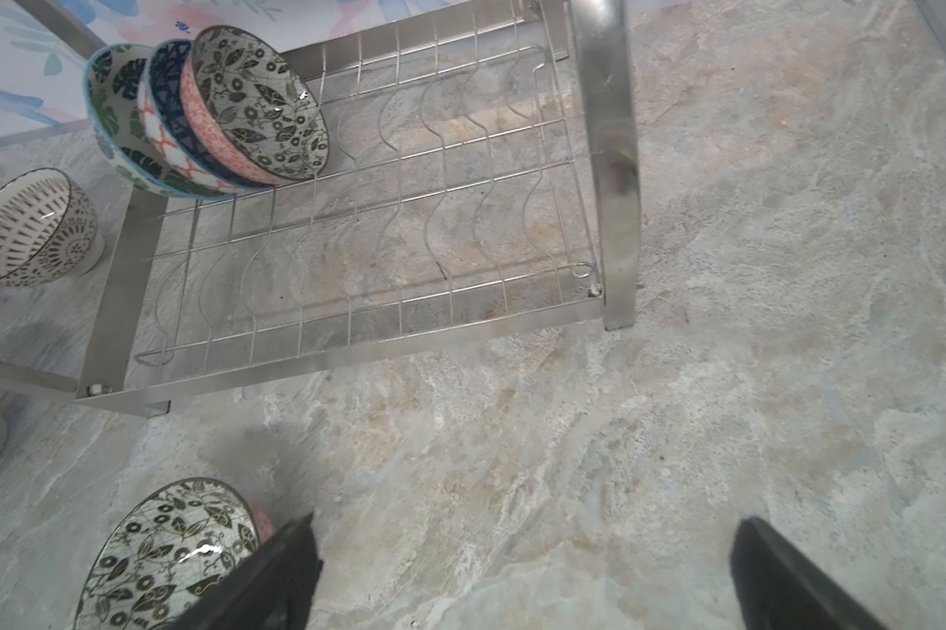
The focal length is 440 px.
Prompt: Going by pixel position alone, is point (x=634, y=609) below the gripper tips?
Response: Yes.

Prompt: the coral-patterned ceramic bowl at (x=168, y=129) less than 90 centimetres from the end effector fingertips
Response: Yes.

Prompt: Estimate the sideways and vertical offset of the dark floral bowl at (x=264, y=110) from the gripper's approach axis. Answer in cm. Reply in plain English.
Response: To line the gripper up with the dark floral bowl at (x=264, y=110) in its own frame, it should move 22.9 centimetres to the left and 4.3 centimetres up.

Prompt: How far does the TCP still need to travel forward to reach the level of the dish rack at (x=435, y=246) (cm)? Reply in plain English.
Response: Estimated 29.1 centimetres.

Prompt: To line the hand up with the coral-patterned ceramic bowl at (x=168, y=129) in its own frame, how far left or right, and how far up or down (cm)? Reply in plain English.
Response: Move 24.8 centimetres to the left and 4.2 centimetres up.

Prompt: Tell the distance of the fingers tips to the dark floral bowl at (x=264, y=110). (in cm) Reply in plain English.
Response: Something like 43.2 centimetres.

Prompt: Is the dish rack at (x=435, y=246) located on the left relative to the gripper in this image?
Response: Yes.

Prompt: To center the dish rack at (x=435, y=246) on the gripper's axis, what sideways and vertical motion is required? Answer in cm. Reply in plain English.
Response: Aligning the claw with the dish rack at (x=435, y=246) in the tool frame takes 7.3 centimetres to the left and 5.2 centimetres down.

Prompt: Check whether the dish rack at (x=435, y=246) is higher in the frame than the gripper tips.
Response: Yes.

